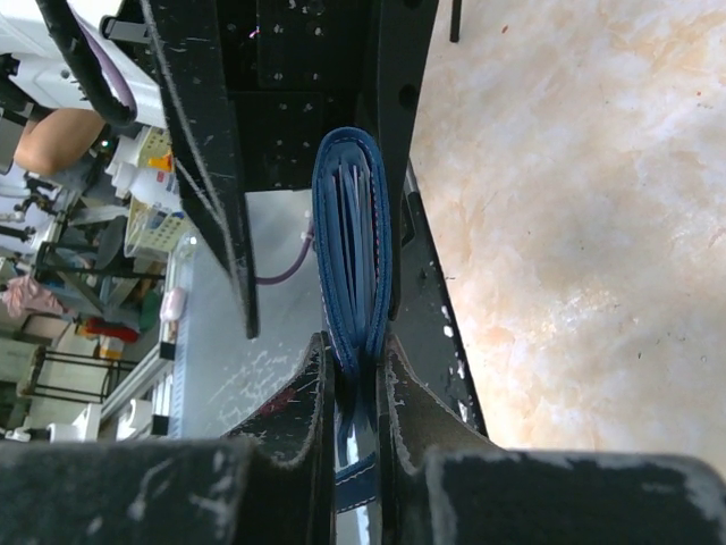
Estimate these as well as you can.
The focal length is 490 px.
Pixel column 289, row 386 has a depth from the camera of 0.099 meters.
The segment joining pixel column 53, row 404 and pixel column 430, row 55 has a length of 3.795 meters.
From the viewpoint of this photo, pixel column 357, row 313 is 0.122 meters away.
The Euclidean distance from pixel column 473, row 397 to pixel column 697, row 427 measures 0.135 meters.
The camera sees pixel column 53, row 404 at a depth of 3.383 meters.
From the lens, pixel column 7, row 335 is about 4.300 meters away.
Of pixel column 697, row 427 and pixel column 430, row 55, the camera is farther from pixel column 430, row 55.
